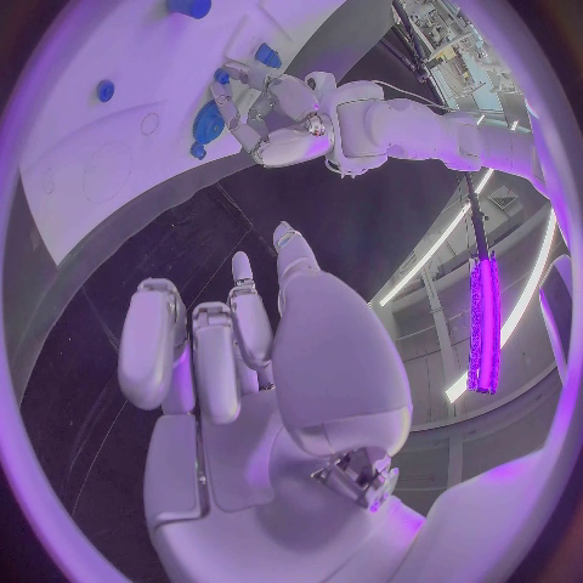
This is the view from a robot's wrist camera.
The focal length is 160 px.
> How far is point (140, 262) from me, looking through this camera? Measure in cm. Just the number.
54.0
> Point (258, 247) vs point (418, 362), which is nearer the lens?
point (258, 247)
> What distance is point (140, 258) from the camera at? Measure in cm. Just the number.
53.9
